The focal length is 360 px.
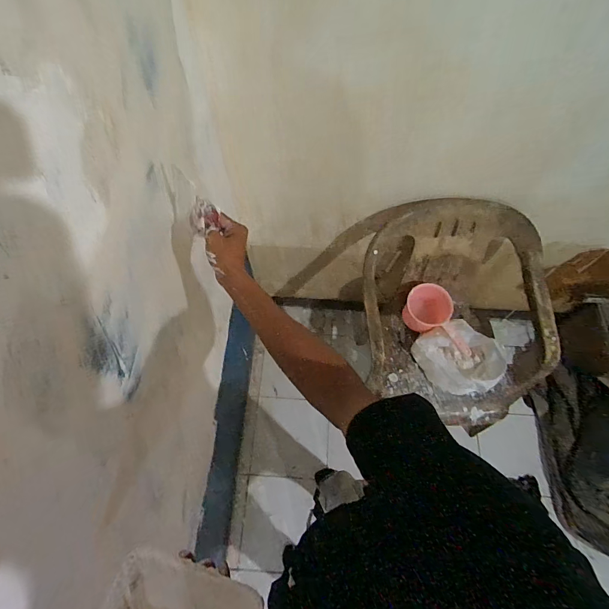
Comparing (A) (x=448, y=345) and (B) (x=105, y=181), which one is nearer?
(B) (x=105, y=181)

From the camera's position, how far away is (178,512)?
2.480 ft

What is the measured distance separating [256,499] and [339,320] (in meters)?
0.820

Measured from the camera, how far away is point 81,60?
397mm

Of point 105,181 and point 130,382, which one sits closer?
point 105,181

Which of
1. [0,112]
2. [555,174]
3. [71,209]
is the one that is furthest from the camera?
[555,174]

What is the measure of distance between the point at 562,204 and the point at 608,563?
142.8 centimetres

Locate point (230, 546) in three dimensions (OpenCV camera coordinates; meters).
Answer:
(-0.271, 0.884, 1.317)

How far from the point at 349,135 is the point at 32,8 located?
0.724 m

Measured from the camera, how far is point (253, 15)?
0.698 m

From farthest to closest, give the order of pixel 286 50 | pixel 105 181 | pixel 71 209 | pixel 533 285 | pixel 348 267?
pixel 348 267
pixel 533 285
pixel 286 50
pixel 105 181
pixel 71 209

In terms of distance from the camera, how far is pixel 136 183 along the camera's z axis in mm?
530

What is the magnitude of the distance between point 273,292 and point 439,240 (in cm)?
76.1

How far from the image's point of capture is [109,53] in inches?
17.64

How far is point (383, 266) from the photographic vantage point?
1.207 metres

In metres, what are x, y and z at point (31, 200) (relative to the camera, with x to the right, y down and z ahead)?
(-0.258, -0.098, 0.340)

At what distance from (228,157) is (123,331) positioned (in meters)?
0.620

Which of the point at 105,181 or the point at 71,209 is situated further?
the point at 105,181

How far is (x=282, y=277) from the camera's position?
1550 millimetres

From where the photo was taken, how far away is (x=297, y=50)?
0.759 meters

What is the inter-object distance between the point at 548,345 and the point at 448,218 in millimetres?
471

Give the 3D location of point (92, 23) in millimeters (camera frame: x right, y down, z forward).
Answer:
(-245, -324, 415)

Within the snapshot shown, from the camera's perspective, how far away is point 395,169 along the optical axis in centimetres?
97.8
